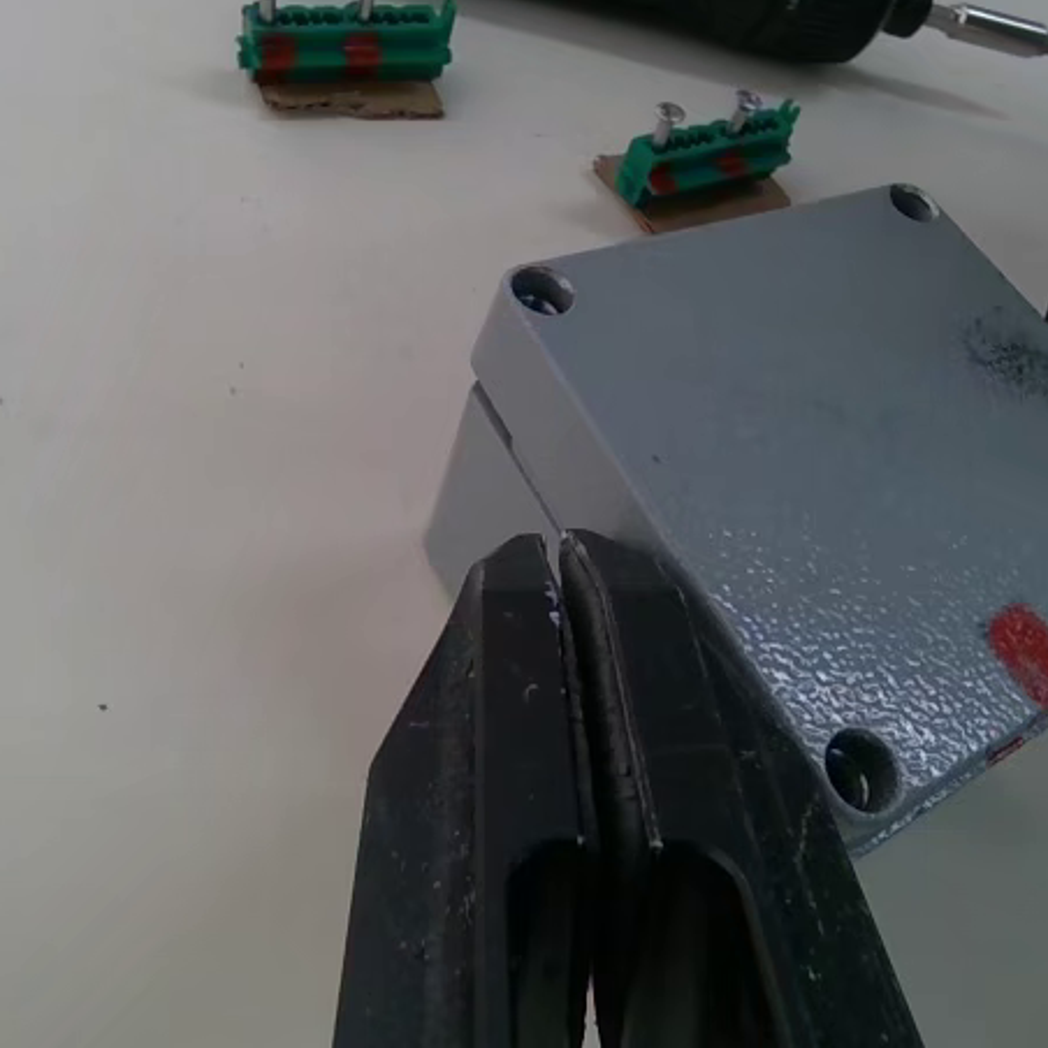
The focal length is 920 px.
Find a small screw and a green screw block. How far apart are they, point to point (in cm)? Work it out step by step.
Small screw: pixel (668, 114), depth ≈ 19.1 cm
Green screw block: pixel (309, 45), depth ≈ 19.4 cm
Gap across the image ≈ 7.8 cm
Depth gap = 19.4 - 19.1 = 0.3 cm
Distance = √(gap across the image² + depth gap²) = √(7.8² + 0.3²) = 7.8 cm
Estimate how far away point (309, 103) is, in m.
0.199
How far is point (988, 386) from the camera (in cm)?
11.5
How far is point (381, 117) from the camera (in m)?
0.204
